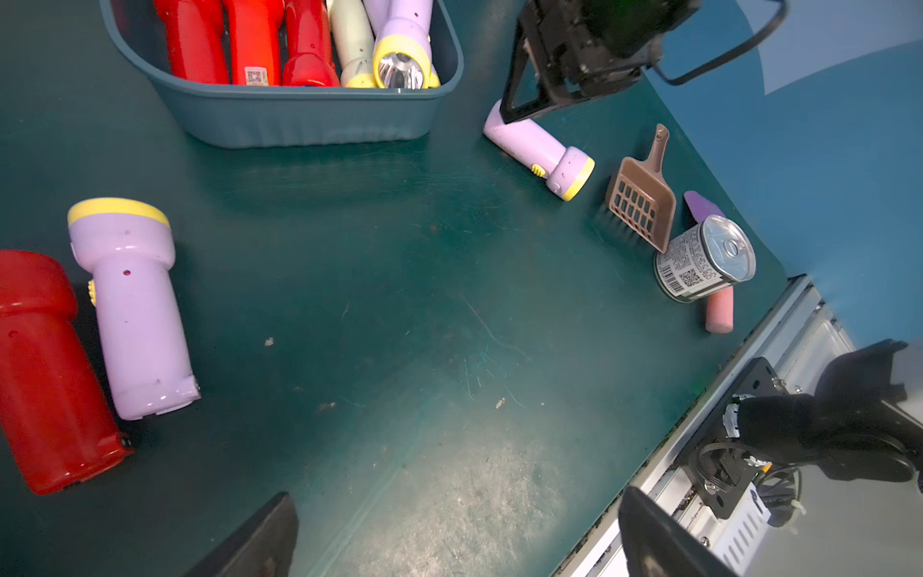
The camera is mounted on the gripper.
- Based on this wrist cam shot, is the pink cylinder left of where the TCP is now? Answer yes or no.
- no
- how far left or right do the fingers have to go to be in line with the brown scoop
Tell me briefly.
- My estimate is 222 millimetres right.
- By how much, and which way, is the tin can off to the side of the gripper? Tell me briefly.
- Roughly 252 millimetres right for the tin can.
